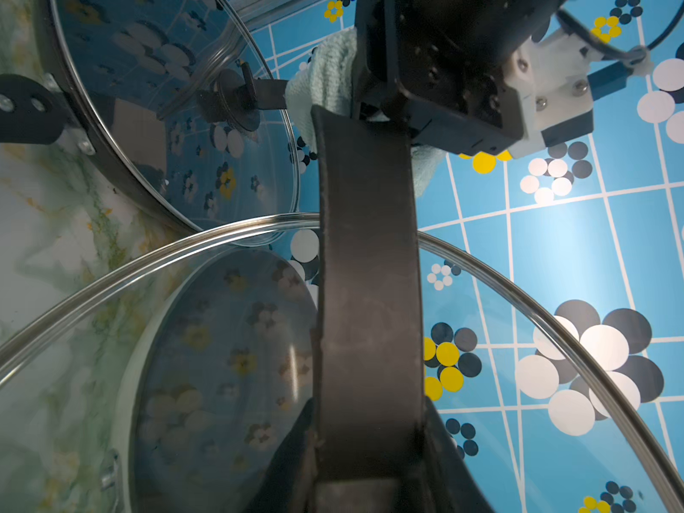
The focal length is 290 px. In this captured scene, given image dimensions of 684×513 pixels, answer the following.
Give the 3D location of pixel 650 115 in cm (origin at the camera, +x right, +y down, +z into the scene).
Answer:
(42.6, -18.2, 36.9)

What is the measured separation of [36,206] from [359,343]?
0.306m

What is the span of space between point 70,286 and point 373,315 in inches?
11.68

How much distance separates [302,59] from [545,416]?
679 mm

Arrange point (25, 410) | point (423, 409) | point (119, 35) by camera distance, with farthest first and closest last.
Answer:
point (119, 35) > point (25, 410) > point (423, 409)

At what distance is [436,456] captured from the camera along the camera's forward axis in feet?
0.222

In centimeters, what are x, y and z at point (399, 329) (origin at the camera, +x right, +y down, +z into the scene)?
(1.8, 2.0, 8.5)

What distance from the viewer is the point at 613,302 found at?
37.0 centimetres

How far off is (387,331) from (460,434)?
438 mm

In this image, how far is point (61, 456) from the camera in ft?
0.775

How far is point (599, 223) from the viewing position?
38.1 centimetres

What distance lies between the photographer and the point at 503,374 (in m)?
0.409

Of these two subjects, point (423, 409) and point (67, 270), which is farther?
point (67, 270)

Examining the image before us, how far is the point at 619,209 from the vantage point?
0.376 m

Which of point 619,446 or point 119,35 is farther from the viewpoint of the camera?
point 619,446

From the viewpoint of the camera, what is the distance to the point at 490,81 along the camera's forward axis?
0.103 m

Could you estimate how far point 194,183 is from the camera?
31.7cm

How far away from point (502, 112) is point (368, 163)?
0.182ft

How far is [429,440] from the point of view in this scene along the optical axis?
0.074 meters

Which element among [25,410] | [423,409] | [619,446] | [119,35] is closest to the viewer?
[423,409]

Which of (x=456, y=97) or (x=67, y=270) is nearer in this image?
(x=456, y=97)

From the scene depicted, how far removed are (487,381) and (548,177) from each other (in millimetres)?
293

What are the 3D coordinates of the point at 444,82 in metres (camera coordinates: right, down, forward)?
(0.034, -0.054, 0.093)
